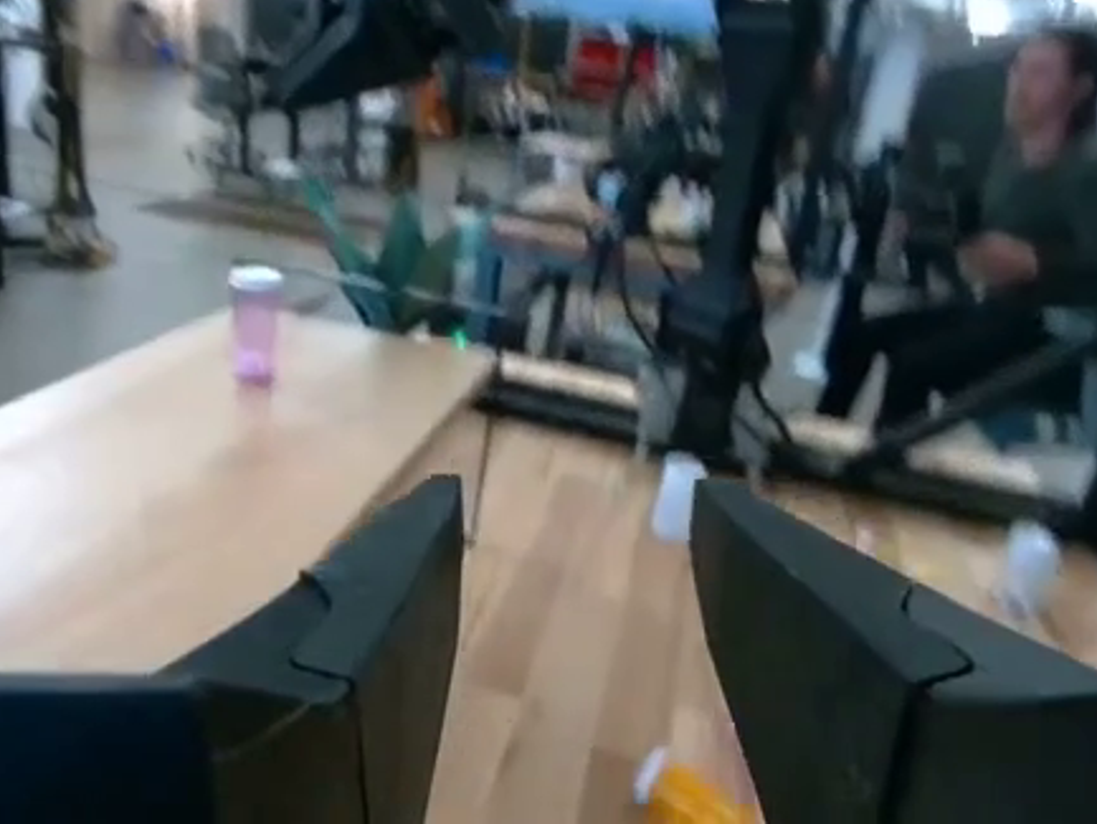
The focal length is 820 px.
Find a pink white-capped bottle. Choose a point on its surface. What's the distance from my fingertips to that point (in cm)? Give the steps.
Where the fingertips would meet: pixel (593, 518), depth ≈ 11.0 cm
Pink white-capped bottle: pixel (254, 280), depth ≈ 44.1 cm
Forward = object depth − fingertip depth = 44.1 − 11.0 = 33.1 cm
Right of the fingertips ≈ -15.1 cm
Down from the fingertips ≈ -7.0 cm
Total distance = √(forward² + right² + down²) = √(33.1² + (-15.1)² + (-7.0)²) = 37.0 cm
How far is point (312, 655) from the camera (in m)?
0.061
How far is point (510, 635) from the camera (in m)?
0.515
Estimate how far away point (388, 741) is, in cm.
6.4
